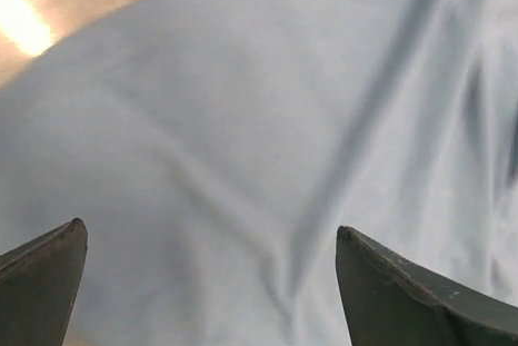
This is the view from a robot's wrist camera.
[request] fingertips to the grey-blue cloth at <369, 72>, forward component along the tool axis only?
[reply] 16.7 cm from the fingertips.
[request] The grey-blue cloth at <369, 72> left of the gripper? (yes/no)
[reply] no
